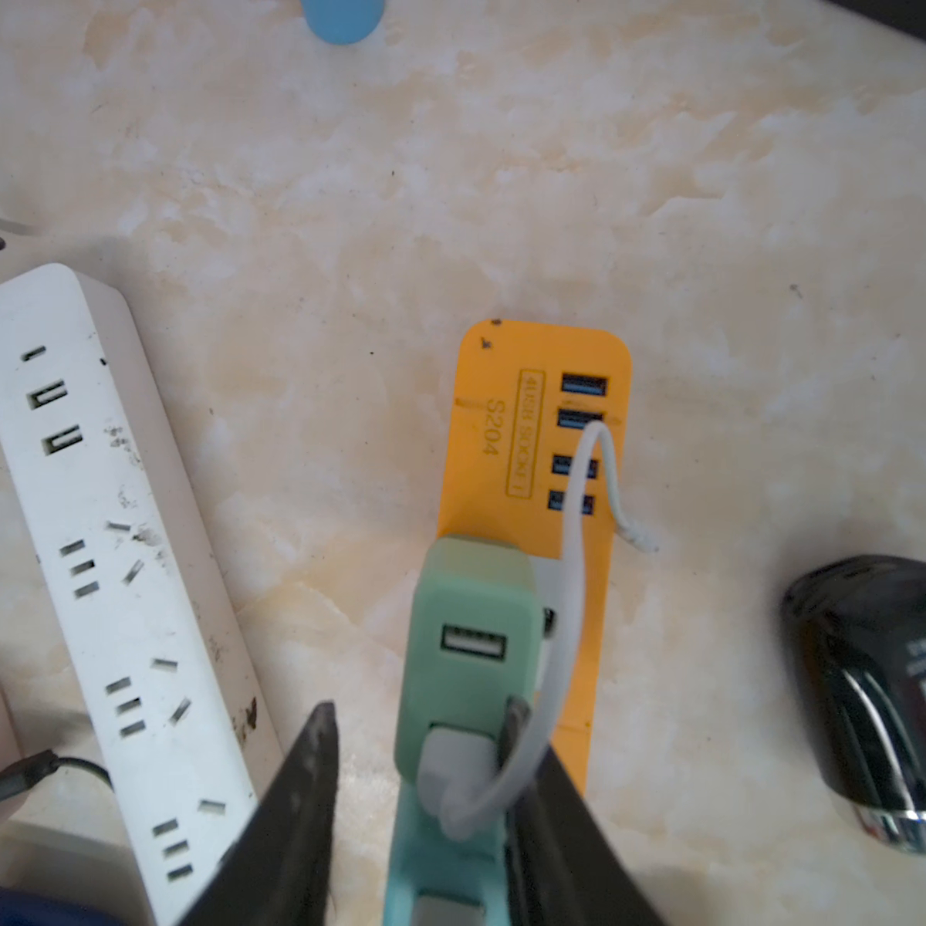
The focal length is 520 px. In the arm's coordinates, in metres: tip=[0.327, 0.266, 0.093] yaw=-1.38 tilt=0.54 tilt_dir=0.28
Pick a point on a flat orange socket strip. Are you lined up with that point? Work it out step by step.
Flat orange socket strip: pixel (495, 418)
Going straight down, the gripper lands at: (421, 739)
Gap right in the image ≈ 0.018 m
Gap up in the image ≈ 0.063 m
Image right, in the arm's axes = (cos(yaw), sin(yaw)) = (cos(-1.38), sin(-1.38)) = (0.190, -0.982)
Image up, in the arm's axes = (-sin(yaw), cos(yaw)) = (0.982, 0.190)
Move = gap right * image right + gap up * image up = 0.018 * (0.190, -0.982) + 0.063 * (0.982, 0.190) = (0.065, -0.006) m
New position = tip + move = (0.327, 0.266) + (0.065, -0.006) = (0.392, 0.260) m
Length of the move = sqrt(0.065^2 + (-0.006)^2) = 0.065 m
Lined up (within 0.02 m)? 0.065 >= 0.02, so no
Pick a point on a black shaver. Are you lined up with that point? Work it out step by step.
Black shaver: pixel (913, 697)
Going straight down, the gripper lands at: (421, 739)
Gap right in the image ≈ 0.131 m
Gap up in the image ≈ -0.008 m (measured parallel to the ground, though from here the point appears above the landing spot)
Image right, in the arm's axes = (cos(yaw), sin(yaw)) = (cos(-1.38), sin(-1.38)) = (0.190, -0.982)
Image up, in the arm's axes = (-sin(yaw), cos(yaw)) = (0.982, 0.190)
Move = gap right * image right + gap up * image up = 0.131 * (0.190, -0.982) + (-0.008) * (0.982, 0.190) = (0.017, -0.130) m
New position = tip + move = (0.327, 0.266) + (0.017, -0.130) = (0.344, 0.136) m
Length of the move = sqrt(0.017^2 + (-0.130)^2) = 0.131 m
Lined up (within 0.02 m)? 0.131 >= 0.02, so no
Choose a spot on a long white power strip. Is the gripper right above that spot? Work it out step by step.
Long white power strip: pixel (110, 562)
Going straight down, the gripper lands at: (421, 739)
Gap right in the image ≈ -0.097 m
Gap up in the image ≈ 0.021 m
Image right, in the arm's axes = (cos(yaw), sin(yaw)) = (cos(-1.38), sin(-1.38)) = (0.190, -0.982)
Image up, in the arm's axes = (-sin(yaw), cos(yaw)) = (0.982, 0.190)
Move = gap right * image right + gap up * image up = -0.097 * (0.190, -0.982) + 0.021 * (0.982, 0.190) = (0.002, 0.099) m
New position = tip + move = (0.327, 0.266) + (0.002, 0.099) = (0.329, 0.365) m
Length of the move = sqrt(0.002^2 + 0.099^2) = 0.099 m
Lined up (within 0.02 m)? 0.099 >= 0.02, so no
